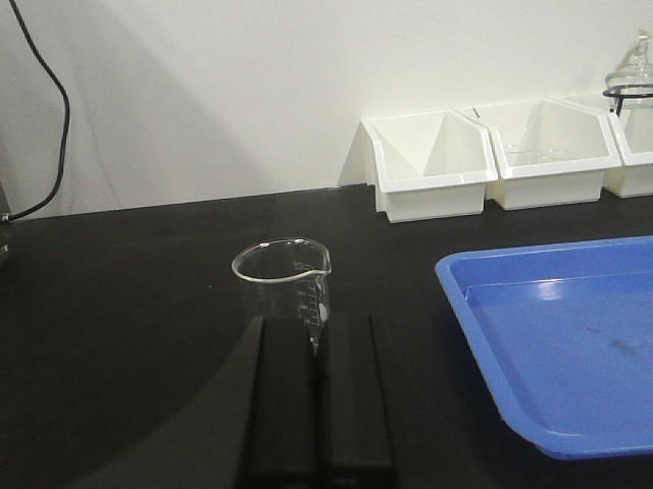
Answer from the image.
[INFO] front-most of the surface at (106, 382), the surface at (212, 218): the surface at (106, 382)
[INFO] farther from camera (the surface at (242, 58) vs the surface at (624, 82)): the surface at (242, 58)
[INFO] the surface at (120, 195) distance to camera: 90.7 cm
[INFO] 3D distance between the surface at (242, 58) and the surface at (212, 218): 26.7 cm
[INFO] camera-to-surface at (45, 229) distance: 85.7 cm
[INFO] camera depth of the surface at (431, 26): 80.3 cm
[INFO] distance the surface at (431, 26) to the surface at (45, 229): 71.9 cm
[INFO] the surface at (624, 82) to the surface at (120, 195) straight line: 82.0 cm
